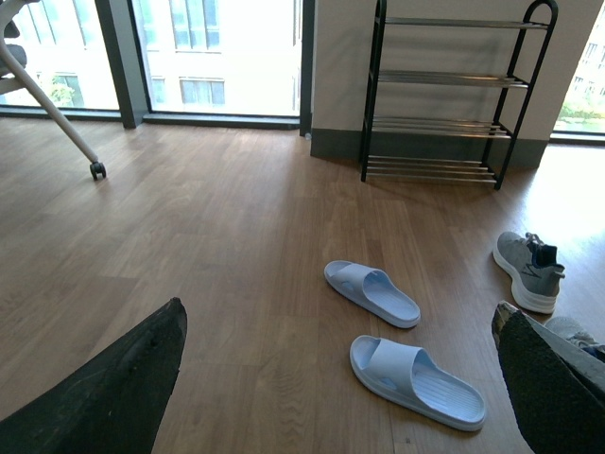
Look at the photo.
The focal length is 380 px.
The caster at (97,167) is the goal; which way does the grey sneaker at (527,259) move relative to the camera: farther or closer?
Farther.
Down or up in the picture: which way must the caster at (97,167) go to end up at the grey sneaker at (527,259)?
Down.
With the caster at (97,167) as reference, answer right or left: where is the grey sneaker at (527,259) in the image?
Right.
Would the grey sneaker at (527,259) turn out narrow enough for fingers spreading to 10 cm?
No.
